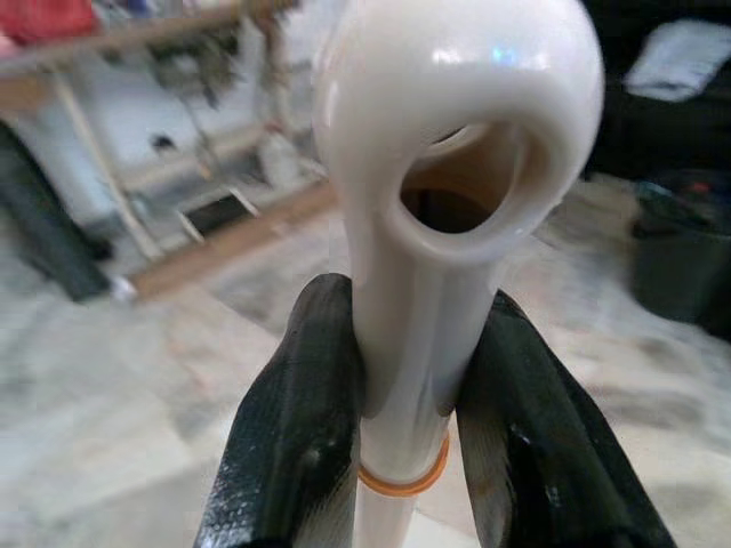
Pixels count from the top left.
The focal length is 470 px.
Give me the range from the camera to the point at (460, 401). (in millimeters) 85
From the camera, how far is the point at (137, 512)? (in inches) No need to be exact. 37
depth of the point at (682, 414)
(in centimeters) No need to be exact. 96
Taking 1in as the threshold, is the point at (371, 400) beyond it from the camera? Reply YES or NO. YES
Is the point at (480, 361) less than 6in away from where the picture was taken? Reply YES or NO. YES
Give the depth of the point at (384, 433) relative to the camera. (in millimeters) 90
